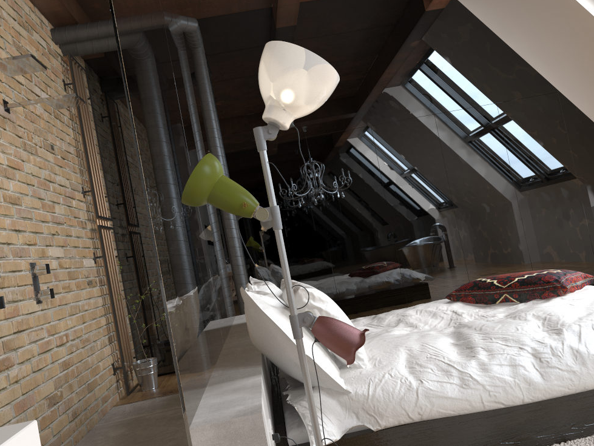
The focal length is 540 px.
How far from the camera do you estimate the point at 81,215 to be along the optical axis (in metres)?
4.28

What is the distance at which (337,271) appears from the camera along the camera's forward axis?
528 cm

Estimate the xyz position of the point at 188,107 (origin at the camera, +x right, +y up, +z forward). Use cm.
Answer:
(-72, 76, 355)

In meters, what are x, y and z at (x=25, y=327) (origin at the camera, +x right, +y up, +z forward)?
(-1.49, -0.58, 2.95)

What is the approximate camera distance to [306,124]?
5356 mm

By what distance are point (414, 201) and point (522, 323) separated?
3.02 metres

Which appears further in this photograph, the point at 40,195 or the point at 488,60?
the point at 488,60

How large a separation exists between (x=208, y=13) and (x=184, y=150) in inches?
118

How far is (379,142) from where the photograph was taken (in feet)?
17.7

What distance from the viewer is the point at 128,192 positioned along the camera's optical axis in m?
5.20

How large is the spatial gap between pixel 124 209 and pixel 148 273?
2.19 feet

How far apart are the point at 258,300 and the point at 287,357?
250 millimetres

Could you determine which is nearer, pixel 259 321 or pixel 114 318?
pixel 259 321

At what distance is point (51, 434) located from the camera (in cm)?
301

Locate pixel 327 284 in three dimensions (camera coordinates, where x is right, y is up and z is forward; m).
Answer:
(0.30, -0.61, 5.27)

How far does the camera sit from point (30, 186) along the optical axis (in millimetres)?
3403

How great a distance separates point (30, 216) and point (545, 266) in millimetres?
4675

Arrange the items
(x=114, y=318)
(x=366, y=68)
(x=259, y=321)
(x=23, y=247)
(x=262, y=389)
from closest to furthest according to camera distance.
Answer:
1. (x=262, y=389)
2. (x=259, y=321)
3. (x=23, y=247)
4. (x=114, y=318)
5. (x=366, y=68)

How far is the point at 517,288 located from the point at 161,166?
7.22 feet

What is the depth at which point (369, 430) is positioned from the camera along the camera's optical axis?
2055mm

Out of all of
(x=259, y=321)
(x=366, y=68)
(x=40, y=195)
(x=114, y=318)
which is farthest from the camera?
(x=366, y=68)

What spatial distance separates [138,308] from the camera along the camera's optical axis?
15.4ft

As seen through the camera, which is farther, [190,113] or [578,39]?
[578,39]
